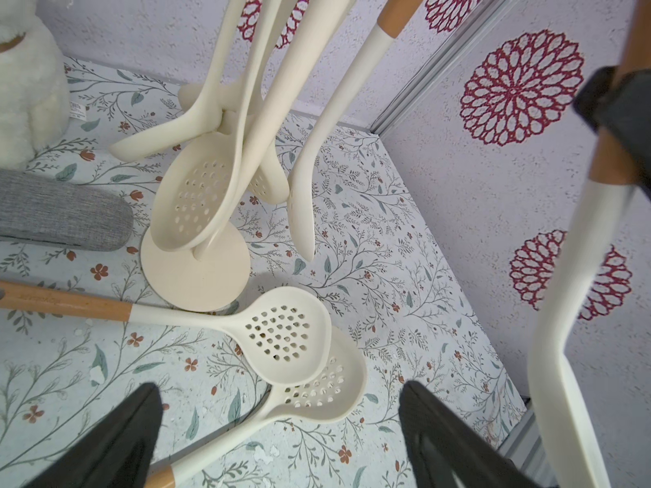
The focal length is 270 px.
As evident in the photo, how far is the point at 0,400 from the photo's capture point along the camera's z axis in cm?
18.2

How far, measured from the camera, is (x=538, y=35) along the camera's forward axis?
613mm

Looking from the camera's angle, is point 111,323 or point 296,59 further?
point 111,323

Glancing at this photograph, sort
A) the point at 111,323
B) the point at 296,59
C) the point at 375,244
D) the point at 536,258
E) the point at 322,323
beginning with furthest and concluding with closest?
1. the point at 536,258
2. the point at 375,244
3. the point at 322,323
4. the point at 111,323
5. the point at 296,59

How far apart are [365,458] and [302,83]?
39.8 cm

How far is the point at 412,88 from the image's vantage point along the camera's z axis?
30.43 inches

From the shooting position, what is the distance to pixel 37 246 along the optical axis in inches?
9.30

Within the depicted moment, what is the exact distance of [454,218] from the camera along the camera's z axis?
77.1 cm

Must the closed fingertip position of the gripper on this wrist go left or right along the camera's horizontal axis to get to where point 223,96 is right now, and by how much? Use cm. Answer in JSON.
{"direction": "left", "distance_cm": 7.4}

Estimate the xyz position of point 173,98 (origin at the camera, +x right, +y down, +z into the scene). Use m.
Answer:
(-0.253, -0.226, 0.418)

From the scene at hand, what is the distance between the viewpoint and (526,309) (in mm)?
678

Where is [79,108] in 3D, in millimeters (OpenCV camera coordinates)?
(-326, -169, 318)

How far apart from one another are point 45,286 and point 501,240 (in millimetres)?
820

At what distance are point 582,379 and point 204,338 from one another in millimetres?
738

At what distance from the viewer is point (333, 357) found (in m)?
0.35

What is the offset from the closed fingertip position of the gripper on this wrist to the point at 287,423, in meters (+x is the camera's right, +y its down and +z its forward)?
(-0.033, 0.145, 0.219)

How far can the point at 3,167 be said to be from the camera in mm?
230

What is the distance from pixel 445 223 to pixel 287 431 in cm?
64.8

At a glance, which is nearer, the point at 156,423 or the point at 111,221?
the point at 156,423

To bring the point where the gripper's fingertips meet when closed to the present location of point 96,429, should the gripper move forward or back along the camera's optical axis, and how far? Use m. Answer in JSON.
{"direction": "back", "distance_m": 0.031}

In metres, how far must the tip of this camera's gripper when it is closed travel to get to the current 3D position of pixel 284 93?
0.17

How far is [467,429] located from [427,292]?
1.779ft

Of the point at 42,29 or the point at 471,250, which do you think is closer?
the point at 42,29

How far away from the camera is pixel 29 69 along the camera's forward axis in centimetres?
21.2

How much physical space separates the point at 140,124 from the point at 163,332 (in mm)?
286

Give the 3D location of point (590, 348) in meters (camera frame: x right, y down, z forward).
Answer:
(0.508, 0.190, 0.612)

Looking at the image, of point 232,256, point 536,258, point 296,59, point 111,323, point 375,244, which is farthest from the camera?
point 536,258
